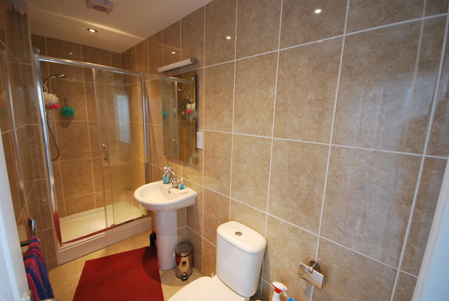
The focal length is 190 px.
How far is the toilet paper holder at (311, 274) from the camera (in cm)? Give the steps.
Edges: (313, 260), (313, 285)
Real size ≈ 14.3 cm
Size in pixels = 285 - 260 = 25 px
Depth = focal length · real size / size in pixels = 190 · 14.3 / 25 = 108.7 cm
